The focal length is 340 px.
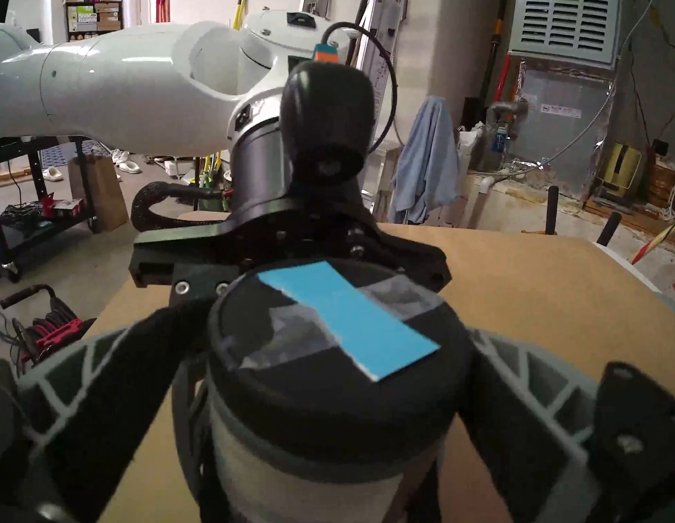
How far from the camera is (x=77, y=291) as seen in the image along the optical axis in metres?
1.358

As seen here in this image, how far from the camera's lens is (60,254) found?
156.1 centimetres

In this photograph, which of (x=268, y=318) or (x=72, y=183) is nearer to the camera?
(x=268, y=318)

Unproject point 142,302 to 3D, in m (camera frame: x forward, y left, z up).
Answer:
(0.222, 0.137, -0.030)

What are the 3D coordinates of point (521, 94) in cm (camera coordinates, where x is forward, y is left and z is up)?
(123.5, -73.3, 64.5)

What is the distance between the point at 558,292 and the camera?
0.279m

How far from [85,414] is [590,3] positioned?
1.413 meters

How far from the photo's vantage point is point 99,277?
1457 millimetres

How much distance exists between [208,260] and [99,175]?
2018 millimetres

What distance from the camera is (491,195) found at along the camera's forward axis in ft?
4.075

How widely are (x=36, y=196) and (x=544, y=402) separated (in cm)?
303.3

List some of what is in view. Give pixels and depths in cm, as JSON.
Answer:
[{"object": "small cylindrical paint jar", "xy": [318, 500], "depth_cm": 7.7}]

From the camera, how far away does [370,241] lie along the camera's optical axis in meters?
0.147

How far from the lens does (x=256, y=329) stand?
8.3 centimetres

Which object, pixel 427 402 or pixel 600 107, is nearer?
pixel 427 402

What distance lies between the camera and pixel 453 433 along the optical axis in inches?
6.58

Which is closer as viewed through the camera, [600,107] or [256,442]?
[256,442]

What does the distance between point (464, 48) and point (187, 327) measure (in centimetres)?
166.0
